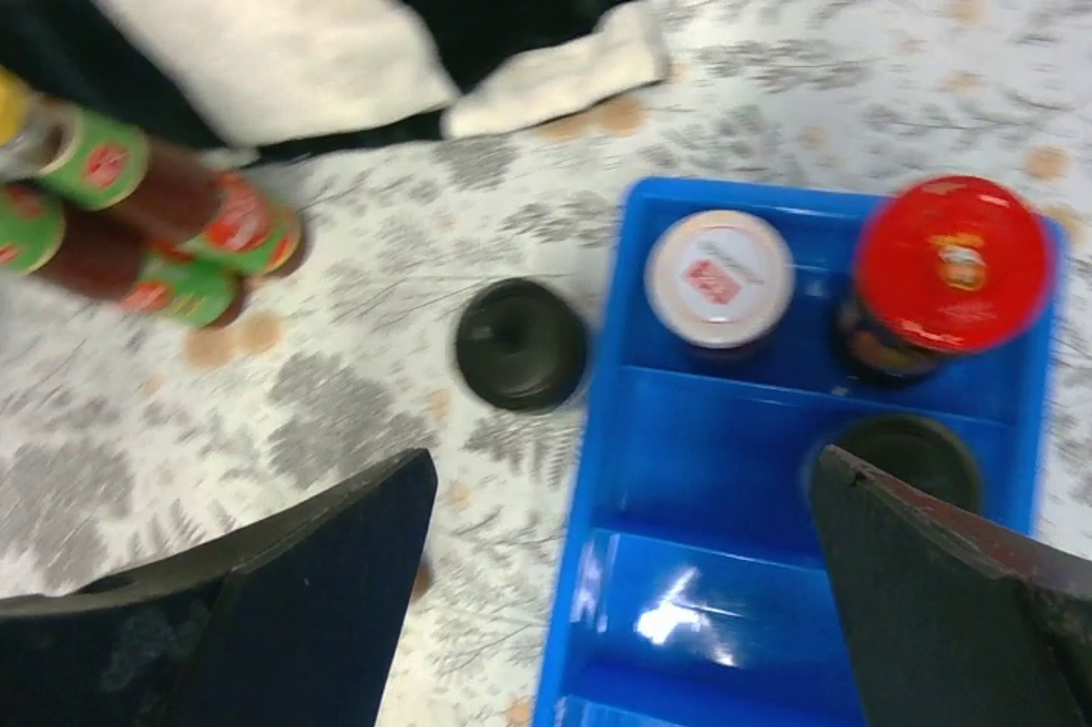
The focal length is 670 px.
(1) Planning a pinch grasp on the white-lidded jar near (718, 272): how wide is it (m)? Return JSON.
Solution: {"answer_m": 0.064}
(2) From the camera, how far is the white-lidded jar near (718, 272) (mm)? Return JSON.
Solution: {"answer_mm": 293}
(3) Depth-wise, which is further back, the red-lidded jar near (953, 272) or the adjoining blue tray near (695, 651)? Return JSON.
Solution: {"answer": "adjoining blue tray"}
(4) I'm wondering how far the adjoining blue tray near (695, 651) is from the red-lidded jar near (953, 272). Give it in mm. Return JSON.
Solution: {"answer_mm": 245}
